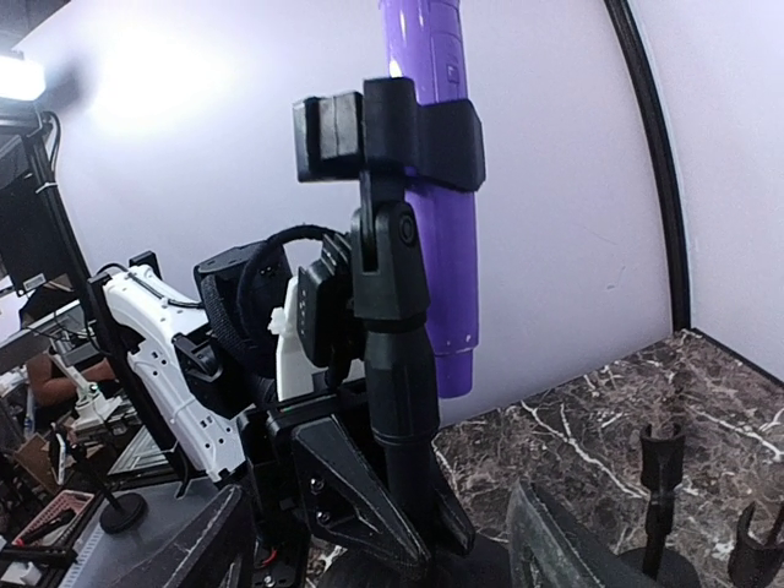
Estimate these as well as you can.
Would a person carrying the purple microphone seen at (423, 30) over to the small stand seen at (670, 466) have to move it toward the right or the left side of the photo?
right

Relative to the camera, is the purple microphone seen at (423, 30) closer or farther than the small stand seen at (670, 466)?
closer

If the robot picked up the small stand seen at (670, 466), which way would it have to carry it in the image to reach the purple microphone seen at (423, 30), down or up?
up

